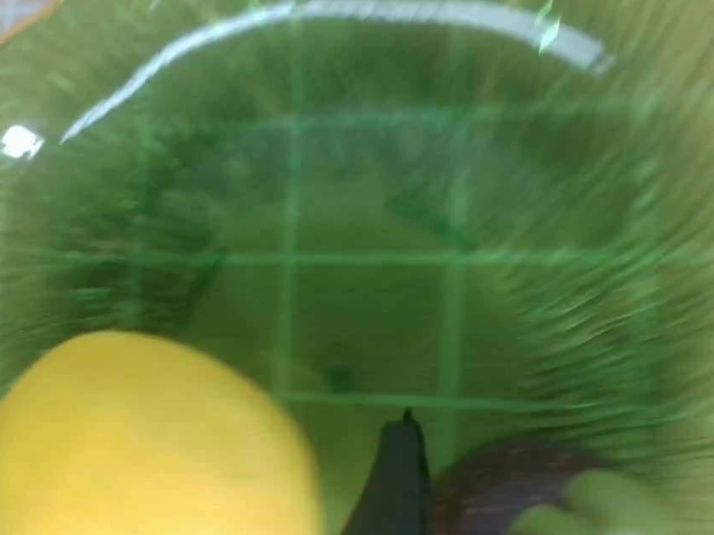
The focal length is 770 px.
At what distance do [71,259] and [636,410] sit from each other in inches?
6.66

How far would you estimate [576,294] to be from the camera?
20.5 centimetres

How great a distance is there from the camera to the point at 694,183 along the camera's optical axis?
0.606 feet

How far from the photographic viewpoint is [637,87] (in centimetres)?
18.7

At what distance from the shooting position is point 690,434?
0.189 metres

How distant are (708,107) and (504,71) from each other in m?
0.051

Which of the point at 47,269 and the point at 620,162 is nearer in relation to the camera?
the point at 620,162

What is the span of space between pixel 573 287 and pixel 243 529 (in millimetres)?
106

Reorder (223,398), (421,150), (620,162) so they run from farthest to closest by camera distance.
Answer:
(421,150) > (620,162) > (223,398)

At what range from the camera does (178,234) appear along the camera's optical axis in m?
0.236

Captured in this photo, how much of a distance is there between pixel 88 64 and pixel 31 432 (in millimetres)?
102

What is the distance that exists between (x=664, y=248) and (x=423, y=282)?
0.208ft

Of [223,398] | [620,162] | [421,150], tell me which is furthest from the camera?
[421,150]

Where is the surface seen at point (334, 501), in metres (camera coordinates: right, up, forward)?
(-0.006, -0.066, 0.215)

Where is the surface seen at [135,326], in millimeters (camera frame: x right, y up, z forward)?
(-68, -18, 233)

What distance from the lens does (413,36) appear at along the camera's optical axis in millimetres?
207

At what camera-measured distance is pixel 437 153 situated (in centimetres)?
21.9

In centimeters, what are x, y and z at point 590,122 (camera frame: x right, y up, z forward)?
(5.9, 3.7, 19.7)

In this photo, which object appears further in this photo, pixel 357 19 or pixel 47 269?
pixel 47 269

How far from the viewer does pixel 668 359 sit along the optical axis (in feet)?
0.634

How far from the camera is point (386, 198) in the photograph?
224mm

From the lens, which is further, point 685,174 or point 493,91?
point 493,91

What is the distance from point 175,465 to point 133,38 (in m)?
0.117
